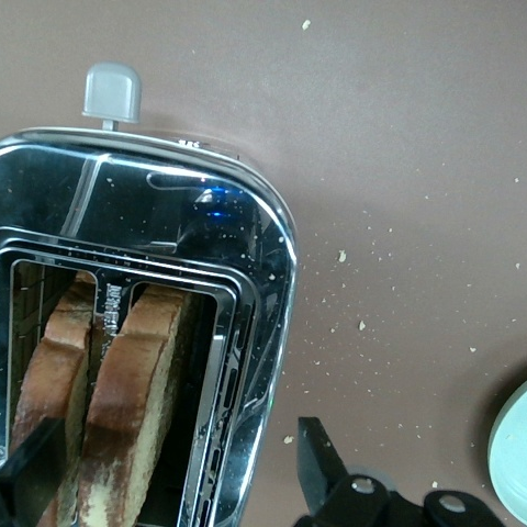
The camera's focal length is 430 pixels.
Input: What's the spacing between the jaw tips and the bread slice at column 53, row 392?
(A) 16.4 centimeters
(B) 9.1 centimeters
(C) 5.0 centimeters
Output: C
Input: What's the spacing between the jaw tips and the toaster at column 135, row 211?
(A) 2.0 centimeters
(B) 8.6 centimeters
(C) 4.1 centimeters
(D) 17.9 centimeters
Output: B
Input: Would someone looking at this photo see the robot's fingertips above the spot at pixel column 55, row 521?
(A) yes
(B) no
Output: A
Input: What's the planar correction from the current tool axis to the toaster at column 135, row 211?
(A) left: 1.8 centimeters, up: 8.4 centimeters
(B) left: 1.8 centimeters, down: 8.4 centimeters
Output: A
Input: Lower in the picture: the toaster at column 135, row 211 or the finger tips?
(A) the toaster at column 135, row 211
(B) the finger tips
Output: B
